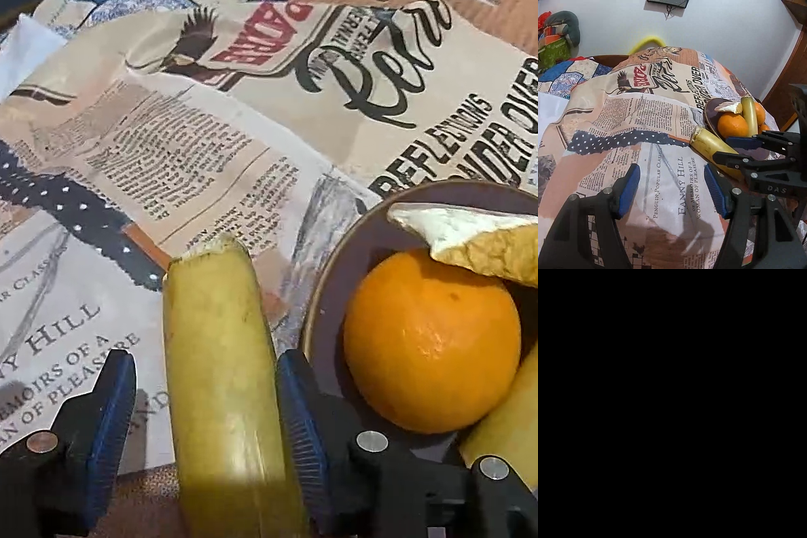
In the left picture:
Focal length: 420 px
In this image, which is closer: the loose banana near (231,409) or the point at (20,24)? the loose banana near (231,409)
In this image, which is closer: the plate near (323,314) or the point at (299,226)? the plate near (323,314)
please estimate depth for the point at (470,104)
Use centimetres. about 30.4 cm
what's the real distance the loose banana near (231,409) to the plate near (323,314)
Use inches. about 2.2 in
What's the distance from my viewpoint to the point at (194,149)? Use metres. about 0.201 m
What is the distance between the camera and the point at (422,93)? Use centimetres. about 29.8 cm
